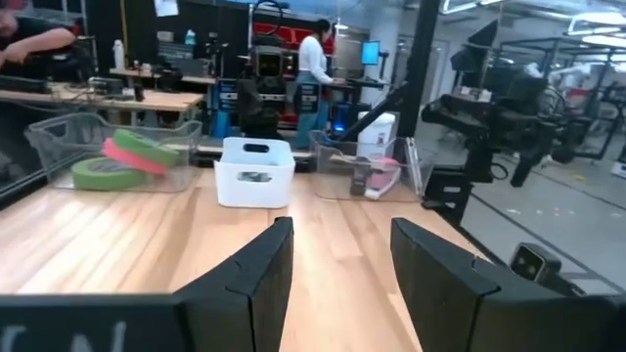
For the green tape roll seen at (99, 174), the width is 6cm.
The small white bin seen at (255, 166) has a depth from the camera of 53cm.
